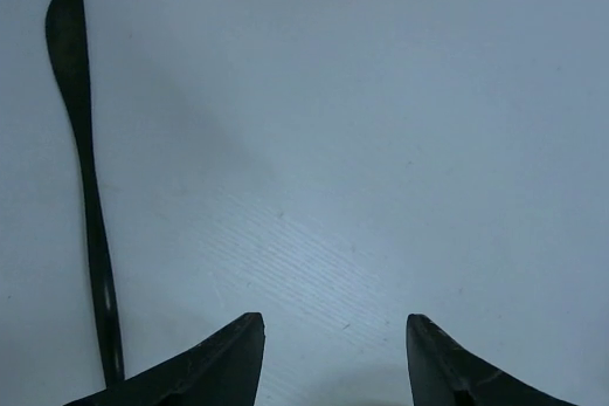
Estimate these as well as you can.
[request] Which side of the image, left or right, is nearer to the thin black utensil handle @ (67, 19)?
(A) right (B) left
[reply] B
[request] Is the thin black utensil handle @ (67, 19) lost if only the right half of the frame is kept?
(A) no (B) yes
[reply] B
